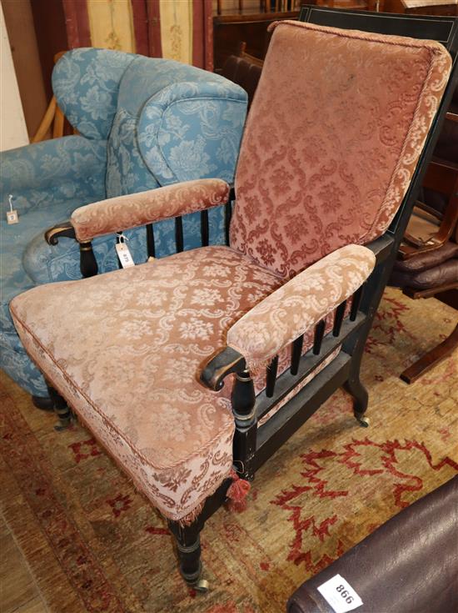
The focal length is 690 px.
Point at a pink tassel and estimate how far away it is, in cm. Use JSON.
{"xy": [237, 493], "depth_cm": 145.5}
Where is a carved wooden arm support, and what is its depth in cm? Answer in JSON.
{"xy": [221, 368], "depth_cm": 121.9}
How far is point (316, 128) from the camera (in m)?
1.618
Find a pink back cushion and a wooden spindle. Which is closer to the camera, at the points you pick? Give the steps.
Pink back cushion: at (331, 142), depth ≈ 159.0 cm
Wooden spindle: at (271, 376), depth ≈ 141.4 cm
Comparison: 141.4 < 159.0
Closer: wooden spindle
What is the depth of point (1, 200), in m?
2.270
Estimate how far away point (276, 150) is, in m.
1.706
